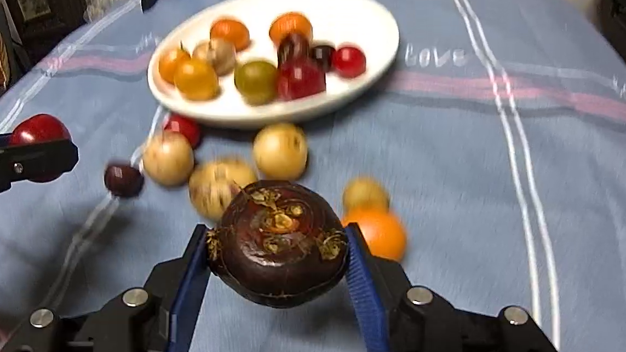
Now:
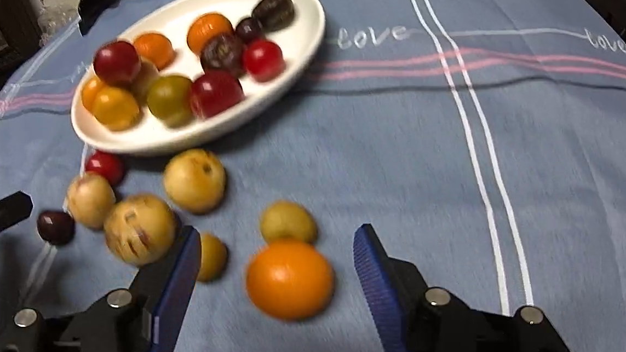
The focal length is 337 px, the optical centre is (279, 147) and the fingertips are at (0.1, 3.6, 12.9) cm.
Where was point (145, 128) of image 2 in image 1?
[223, 103]
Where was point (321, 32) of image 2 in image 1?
[397, 44]
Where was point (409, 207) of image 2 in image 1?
[463, 199]
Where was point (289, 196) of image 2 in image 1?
[364, 177]
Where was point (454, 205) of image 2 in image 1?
[498, 203]
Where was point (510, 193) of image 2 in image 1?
[541, 199]
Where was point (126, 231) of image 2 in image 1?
[217, 186]
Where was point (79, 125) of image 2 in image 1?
[158, 89]
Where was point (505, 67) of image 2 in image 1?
[543, 98]
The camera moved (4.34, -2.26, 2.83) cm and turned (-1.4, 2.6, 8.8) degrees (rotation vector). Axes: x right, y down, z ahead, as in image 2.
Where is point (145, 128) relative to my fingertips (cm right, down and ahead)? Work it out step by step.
Match in image 1: (223, 103)
Lens distortion: too large to triangulate
Depth by eye ≈ 27.4 cm
Right of the camera ≈ -11.6 cm
Down from the camera ≈ -1.6 cm
From the fingertips = (right, down, depth) - fingertips = (-11.6, -1.6, 27.4) - (0.1, 3.6, 12.9) = (-11.7, -5.2, 14.5) cm
Is that point where the fingertips would close? no
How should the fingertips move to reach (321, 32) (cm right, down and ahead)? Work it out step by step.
Match in image 1: (397, 44)
Lens distortion: too large to triangulate
Depth by eye ≈ 25.0 cm
Right of the camera ≈ 3.2 cm
Down from the camera ≈ -9.0 cm
From the fingertips = (right, down, depth) - fingertips = (3.2, -9.0, 25.0) - (0.1, 3.6, 12.9) = (3.1, -12.6, 12.1) cm
Is that point where the fingertips would close? no
